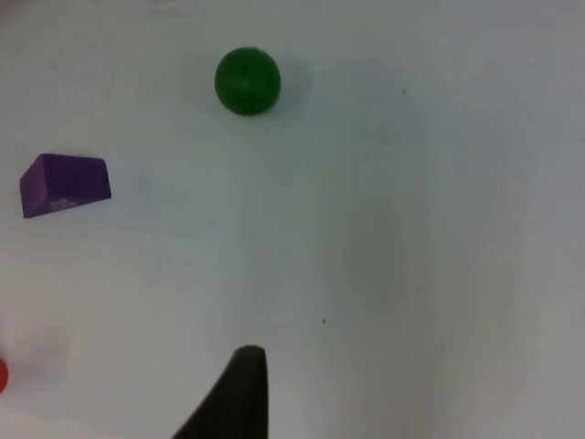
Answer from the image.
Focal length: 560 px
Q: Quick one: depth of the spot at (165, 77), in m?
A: roughly 0.399 m
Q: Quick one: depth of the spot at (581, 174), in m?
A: roughly 0.370 m
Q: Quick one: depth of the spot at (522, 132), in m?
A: roughly 0.379 m
